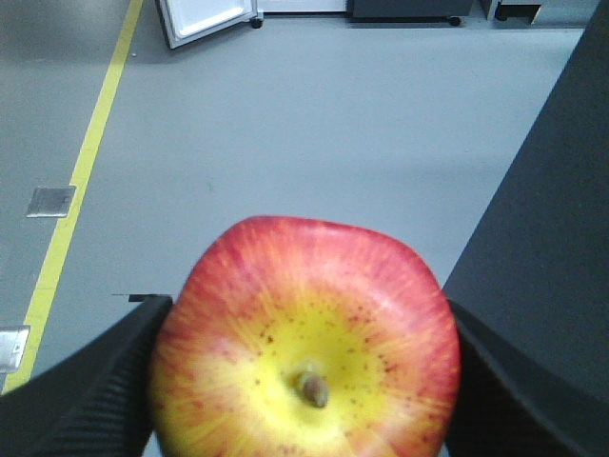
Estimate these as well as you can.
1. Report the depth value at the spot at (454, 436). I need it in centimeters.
10.8
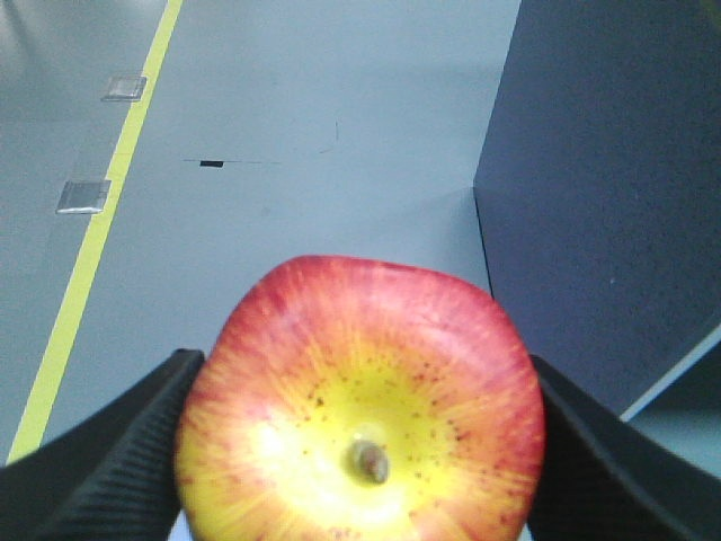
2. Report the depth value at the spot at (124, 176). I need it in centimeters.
153.6
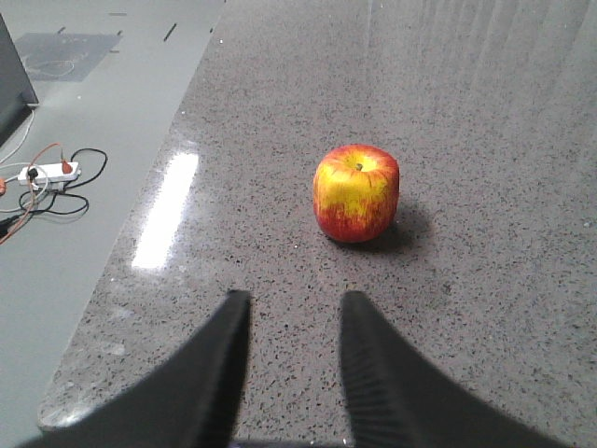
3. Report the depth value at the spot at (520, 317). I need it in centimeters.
32.0
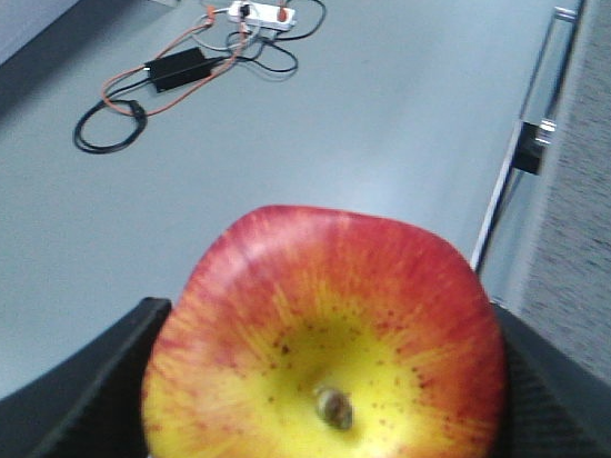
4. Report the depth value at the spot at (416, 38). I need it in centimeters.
180.3
